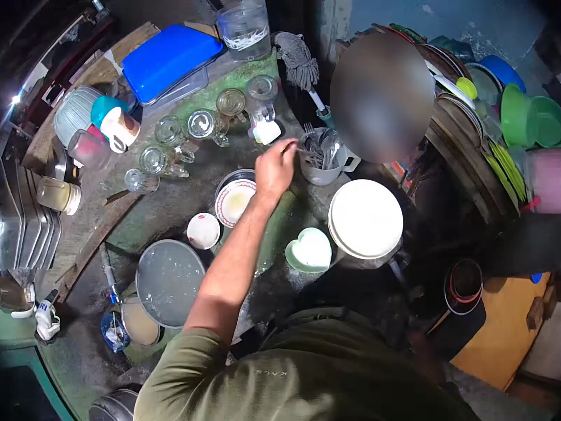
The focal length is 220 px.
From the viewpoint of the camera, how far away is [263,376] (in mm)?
193

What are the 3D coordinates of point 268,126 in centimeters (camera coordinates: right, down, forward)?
(-3.7, -25.9, 63.0)

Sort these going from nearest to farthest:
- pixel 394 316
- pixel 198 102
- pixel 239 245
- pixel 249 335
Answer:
pixel 239 245 → pixel 198 102 → pixel 249 335 → pixel 394 316

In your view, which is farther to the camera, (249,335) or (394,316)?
(394,316)

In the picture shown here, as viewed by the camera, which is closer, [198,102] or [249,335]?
[198,102]

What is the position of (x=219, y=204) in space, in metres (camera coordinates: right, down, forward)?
(-0.247, -0.026, 0.851)

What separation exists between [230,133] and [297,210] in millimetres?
438

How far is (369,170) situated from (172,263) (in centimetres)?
129.4

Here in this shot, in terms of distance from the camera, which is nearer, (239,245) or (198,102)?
(239,245)

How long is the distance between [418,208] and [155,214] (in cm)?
143.8

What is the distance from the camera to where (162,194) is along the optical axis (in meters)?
0.68

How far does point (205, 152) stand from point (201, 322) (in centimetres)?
56.7

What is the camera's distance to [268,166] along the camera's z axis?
0.42m

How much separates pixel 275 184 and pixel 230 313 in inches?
9.99

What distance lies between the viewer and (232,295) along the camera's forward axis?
350 mm

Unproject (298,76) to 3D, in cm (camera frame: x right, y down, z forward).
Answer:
(5.4, -42.7, 58.8)

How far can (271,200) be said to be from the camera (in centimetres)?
42.0

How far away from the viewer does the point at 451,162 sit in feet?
1.95

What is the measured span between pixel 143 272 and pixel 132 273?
15.6 cm

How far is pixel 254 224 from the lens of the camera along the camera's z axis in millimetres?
403

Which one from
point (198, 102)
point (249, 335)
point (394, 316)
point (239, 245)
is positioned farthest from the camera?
point (394, 316)

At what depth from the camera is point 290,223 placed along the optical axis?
0.95 metres

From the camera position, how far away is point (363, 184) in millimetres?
581
